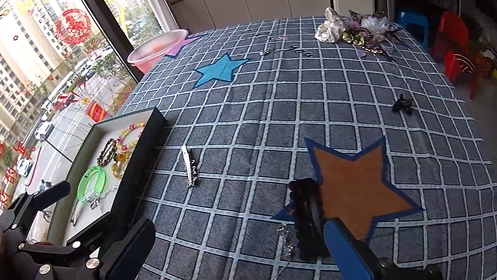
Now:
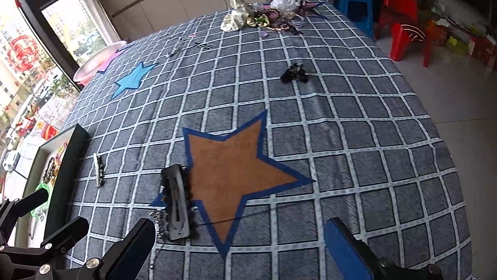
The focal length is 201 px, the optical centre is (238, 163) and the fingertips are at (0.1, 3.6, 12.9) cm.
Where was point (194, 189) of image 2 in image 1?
[326, 207]
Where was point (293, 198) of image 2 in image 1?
[410, 223]
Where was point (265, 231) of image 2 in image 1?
[389, 251]
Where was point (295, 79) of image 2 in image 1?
[402, 110]
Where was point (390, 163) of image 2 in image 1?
[468, 200]
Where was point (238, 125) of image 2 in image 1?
[362, 147]
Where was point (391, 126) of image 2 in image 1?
[468, 168]
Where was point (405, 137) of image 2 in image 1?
[477, 179]
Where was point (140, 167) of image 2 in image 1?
[254, 172]
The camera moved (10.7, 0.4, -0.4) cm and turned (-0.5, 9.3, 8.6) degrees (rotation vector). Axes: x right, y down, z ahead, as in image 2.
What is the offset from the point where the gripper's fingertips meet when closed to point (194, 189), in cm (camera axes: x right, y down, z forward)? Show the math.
In image 1: (326, 207)
Lens distortion: too large to triangulate
Estimated depth: about 19.9 cm
Right of the camera: about -4.5 cm
Down from the camera: about 2.7 cm
From the fingertips = (right, down, depth) - fingertips = (-4.5, 2.7, 19.9) - (0.1, 3.6, 12.9) = (-4.6, -0.9, 7.0) cm
Would closing now pinch that exact spot? no
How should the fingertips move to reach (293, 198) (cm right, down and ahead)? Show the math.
In image 1: (410, 223)
Lens distortion: too large to triangulate
Estimated depth: about 17.1 cm
Right of the camera: about 4.8 cm
Down from the camera: about 3.1 cm
From the fingertips = (right, down, depth) - fingertips = (4.8, 3.1, 17.1) - (0.1, 3.6, 12.9) = (4.7, -0.5, 4.2) cm
Would closing now pinch that exact spot? no
